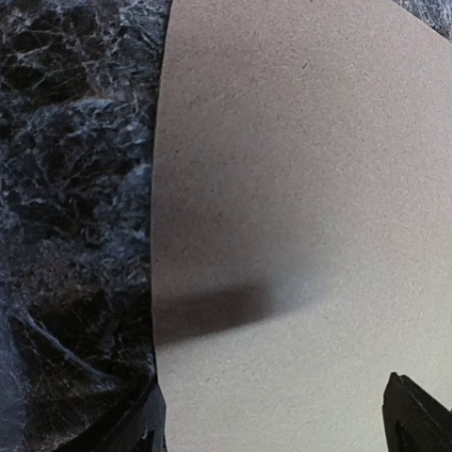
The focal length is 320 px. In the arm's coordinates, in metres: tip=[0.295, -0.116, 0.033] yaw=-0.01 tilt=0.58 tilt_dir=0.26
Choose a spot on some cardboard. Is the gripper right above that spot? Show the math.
Cardboard: pixel (338, 169)
Spot straight below the gripper: (243, 364)
Gap right in the image ≈ 0.040 m
Gap up in the image ≈ 0.066 m
Image right, in the arm's axes = (cos(yaw), sin(yaw)) = (cos(-0.01), sin(-0.01)) = (1.000, -0.010)
Image up, in the arm's axes = (-sin(yaw), cos(yaw)) = (0.010, 1.000)
Move = gap right × image right + gap up × image up = 0.040 × (1.000, -0.010) + 0.066 × (0.010, 1.000) = (0.041, 0.066) m
Goal = tip + move = (0.295, -0.116) + (0.041, 0.066) = (0.336, -0.050) m
Distance to move = √(0.041² + 0.066²) = 0.078 m
Lined up (within 0.02 m)? 0.078 ≥ 0.02, so no
